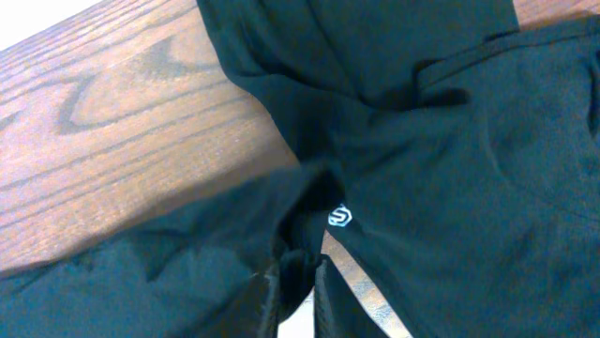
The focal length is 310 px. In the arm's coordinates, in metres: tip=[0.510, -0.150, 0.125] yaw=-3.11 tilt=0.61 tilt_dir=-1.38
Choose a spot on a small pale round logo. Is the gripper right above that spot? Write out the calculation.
Small pale round logo: pixel (340, 216)
Going straight down, the gripper lands at: (315, 246)
Error right in the picture ~ 0.018 m
Error up in the picture ~ 0.020 m
Picture right, in the arm's axes = (cos(yaw), sin(yaw)) = (cos(-3.11), sin(-3.11)) = (-1.000, -0.032)
Picture up, in the arm's axes = (-sin(yaw), cos(yaw)) = (0.032, -1.000)
Move = error right * picture right + error up * picture up = 0.018 * (-1.000, -0.032) + 0.020 * (0.032, -1.000) = (-0.017, -0.021) m
Target = tip + move = (0.510, -0.150) + (-0.017, -0.021) = (0.493, -0.171) m
Distance to move = sqrt((-0.017)**2 + (-0.021)**2) = 0.027 m
Lined up (within 0.02 m)? 0.027 >= 0.02, so no
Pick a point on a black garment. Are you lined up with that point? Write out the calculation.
Black garment: pixel (459, 168)
Going straight down, the gripper lands at: (315, 246)
Error right in the picture ~ 0.092 m
Error up in the picture ~ 0.050 m
Picture right, in the arm's axes = (cos(yaw), sin(yaw)) = (cos(-3.11), sin(-3.11)) = (-1.000, -0.032)
Picture up, in the arm's axes = (-sin(yaw), cos(yaw)) = (0.032, -1.000)
Move = error right * picture right + error up * picture up = 0.092 * (-1.000, -0.032) + 0.050 * (0.032, -1.000) = (-0.090, -0.053) m
Target = tip + move = (0.510, -0.150) + (-0.090, -0.053) = (0.420, -0.203) m
Distance to move = sqrt((-0.090)**2 + (-0.053)**2) = 0.104 m
Lined up (within 0.02 m)? 0.104 >= 0.02, so no
